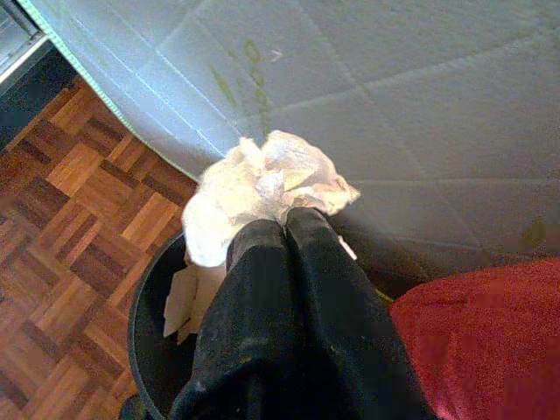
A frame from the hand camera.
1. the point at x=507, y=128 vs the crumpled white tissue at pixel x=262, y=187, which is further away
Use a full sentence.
Depth comparison of the point at x=507, y=128 and the crumpled white tissue at pixel x=262, y=187: the farther is the point at x=507, y=128.
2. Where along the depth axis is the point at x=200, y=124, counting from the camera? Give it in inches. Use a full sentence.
The z-distance from the camera to the point at x=200, y=124 is 16.6 inches.
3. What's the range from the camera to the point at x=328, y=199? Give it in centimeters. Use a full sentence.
In camera coordinates, the point at x=328, y=199 has a depth of 11.8 centimeters.
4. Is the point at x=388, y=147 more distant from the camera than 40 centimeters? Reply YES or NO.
NO
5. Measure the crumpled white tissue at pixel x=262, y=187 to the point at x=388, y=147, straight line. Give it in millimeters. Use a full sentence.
A string stretched from the crumpled white tissue at pixel x=262, y=187 to the point at x=388, y=147 would measure 166 millimeters.
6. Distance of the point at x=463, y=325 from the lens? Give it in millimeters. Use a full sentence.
The point at x=463, y=325 appears at a camera distance of 218 millimeters.
